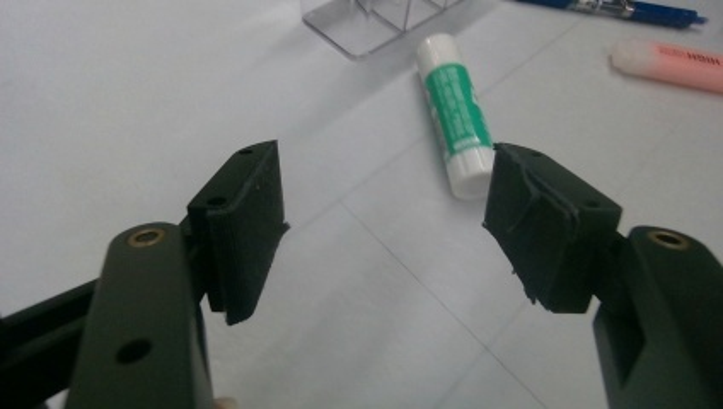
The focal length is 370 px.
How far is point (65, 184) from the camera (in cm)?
17.7
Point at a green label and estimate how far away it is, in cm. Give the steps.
Pixel: (457, 116)
Endpoints: (434, 116), (476, 103)
Apparent size = sqrt((476 - 434)^2 + (116 - 103)^2) = 44 px
True size: about 2.2 cm
Depth = focal length * true size / apparent size = 370 * 2.2 / 44 = 18.5 cm
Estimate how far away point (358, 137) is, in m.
0.202
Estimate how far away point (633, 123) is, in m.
0.219
